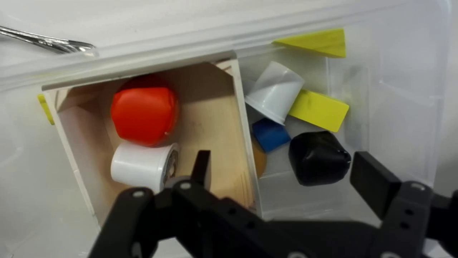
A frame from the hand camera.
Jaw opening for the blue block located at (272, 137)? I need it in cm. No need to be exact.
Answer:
Width-wise, the blue block located at (272, 137) comes in at 3 centimeters.
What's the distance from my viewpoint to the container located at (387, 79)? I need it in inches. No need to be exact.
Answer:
The range from the camera to the container located at (387, 79) is 9 inches.
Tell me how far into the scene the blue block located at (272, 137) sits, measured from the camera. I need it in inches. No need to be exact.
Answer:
The blue block located at (272, 137) has a depth from the camera of 11 inches.
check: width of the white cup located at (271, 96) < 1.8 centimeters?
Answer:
no
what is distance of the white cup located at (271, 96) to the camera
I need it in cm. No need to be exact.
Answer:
The white cup located at (271, 96) is at a depth of 23 centimeters.
